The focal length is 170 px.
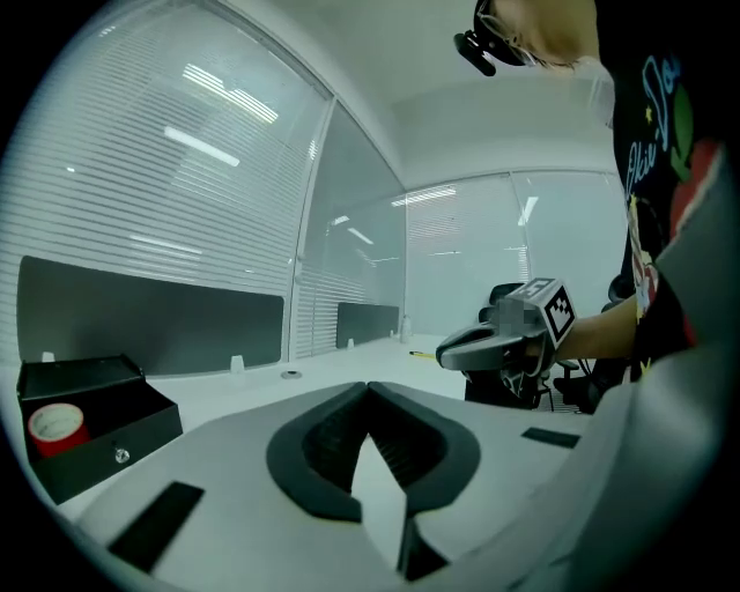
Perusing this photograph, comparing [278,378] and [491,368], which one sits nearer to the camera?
[491,368]

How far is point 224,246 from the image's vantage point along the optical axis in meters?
0.44

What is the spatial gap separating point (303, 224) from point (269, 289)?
31.0cm

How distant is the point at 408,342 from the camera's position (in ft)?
3.77

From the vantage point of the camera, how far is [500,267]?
51.80 inches

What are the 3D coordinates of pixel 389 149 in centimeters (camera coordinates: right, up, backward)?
(21.9, 146.8, -150.8)

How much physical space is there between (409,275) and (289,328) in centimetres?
136.3

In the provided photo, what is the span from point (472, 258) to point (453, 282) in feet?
0.93

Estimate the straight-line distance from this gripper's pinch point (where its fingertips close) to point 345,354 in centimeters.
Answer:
74.3

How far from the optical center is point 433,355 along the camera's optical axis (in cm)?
81.9

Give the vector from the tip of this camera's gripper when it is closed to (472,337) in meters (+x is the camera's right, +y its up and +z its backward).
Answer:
(0.143, -0.013, -0.116)

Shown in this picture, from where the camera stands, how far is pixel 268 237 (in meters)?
0.57

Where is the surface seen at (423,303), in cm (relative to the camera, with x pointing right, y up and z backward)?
(54.0, -11.9, -163.8)

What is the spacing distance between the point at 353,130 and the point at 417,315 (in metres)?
1.67

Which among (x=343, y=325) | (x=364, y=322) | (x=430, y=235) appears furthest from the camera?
(x=430, y=235)

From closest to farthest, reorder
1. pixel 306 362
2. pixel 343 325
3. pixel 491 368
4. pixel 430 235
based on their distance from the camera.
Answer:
pixel 491 368 < pixel 306 362 < pixel 343 325 < pixel 430 235

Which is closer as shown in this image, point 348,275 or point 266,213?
point 266,213

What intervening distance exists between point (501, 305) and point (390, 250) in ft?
4.19

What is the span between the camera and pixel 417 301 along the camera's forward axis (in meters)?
1.67

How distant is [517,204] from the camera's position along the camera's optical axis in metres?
1.25

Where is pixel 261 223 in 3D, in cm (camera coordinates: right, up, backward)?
(-37.8, 24.1, -54.4)

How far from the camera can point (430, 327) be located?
157.6cm

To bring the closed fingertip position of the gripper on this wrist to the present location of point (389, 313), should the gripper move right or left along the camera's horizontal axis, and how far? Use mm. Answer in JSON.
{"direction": "right", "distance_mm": 155}

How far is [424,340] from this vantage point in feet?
4.15

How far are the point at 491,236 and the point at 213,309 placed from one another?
1928mm

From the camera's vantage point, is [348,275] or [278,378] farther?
[348,275]

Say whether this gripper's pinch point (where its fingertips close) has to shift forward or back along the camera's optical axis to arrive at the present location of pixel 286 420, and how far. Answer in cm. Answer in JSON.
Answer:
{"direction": "back", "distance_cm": 5.7}
